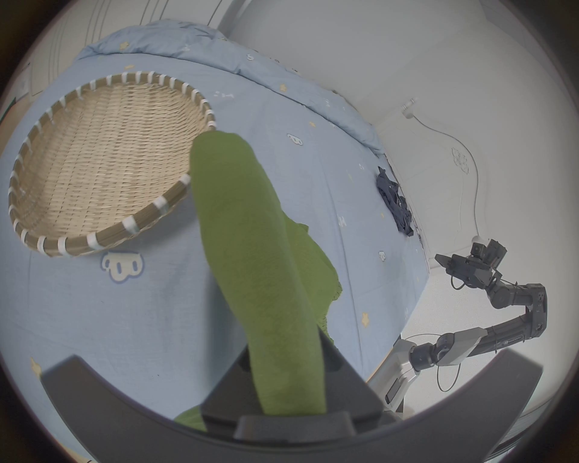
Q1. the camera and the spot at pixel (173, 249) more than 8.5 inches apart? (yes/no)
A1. no

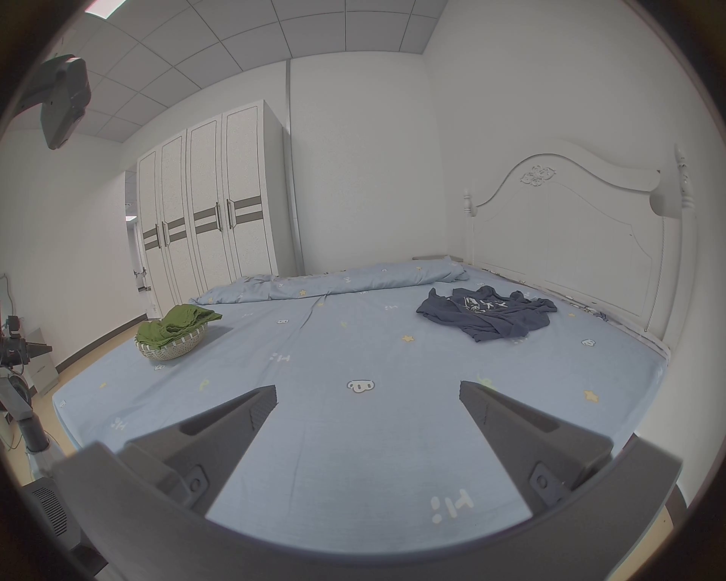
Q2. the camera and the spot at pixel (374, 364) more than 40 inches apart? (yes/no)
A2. no

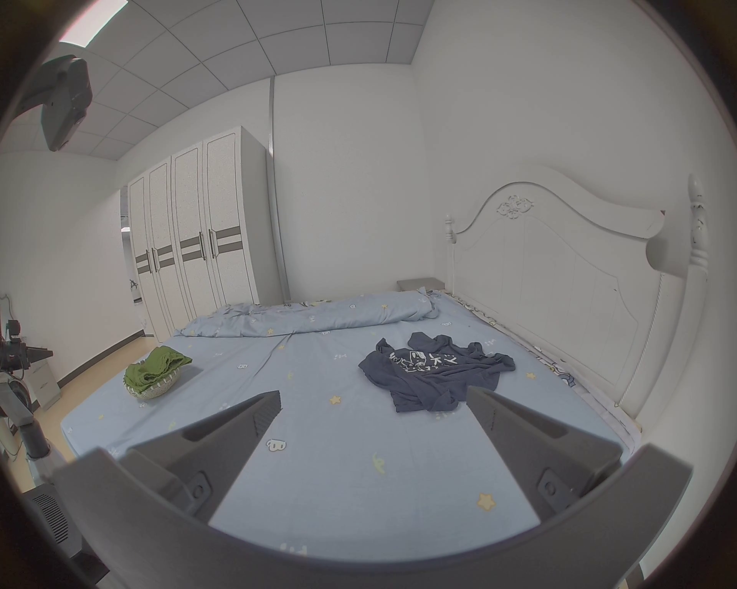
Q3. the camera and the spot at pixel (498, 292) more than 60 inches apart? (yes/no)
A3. no

